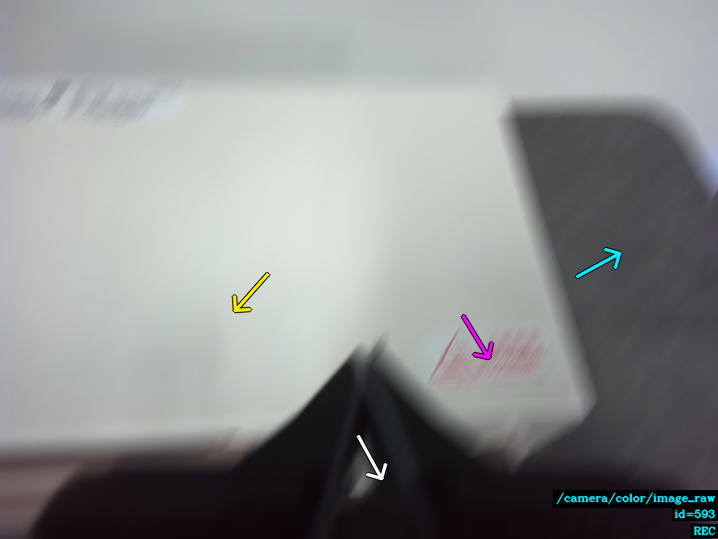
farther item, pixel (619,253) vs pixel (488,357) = pixel (619,253)
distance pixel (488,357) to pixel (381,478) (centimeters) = 12.9
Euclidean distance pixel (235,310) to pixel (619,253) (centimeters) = 42.3
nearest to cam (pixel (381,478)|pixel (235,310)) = pixel (381,478)
